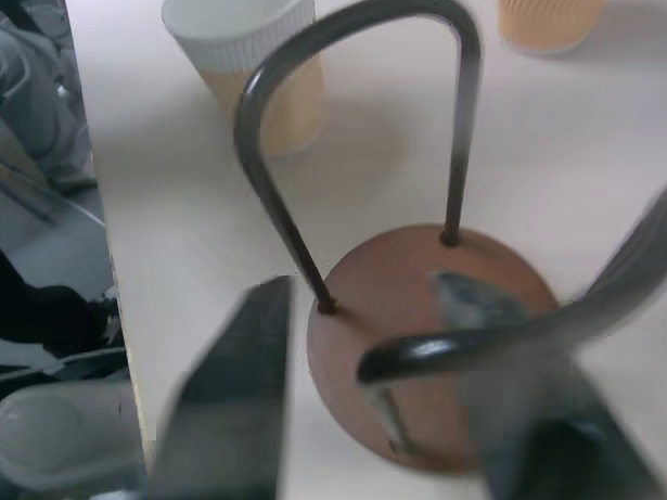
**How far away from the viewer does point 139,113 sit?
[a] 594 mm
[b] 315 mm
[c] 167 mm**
[b]

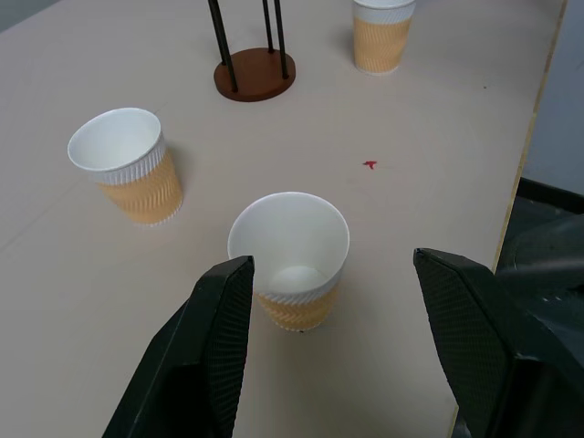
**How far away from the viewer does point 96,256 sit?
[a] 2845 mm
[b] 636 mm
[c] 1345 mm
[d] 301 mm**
[d]

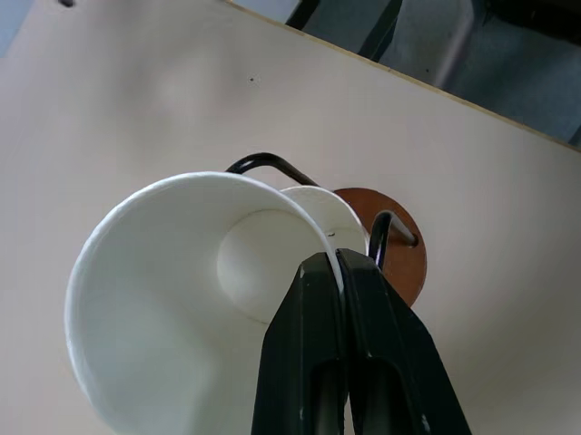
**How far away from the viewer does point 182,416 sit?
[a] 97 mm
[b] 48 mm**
[a]

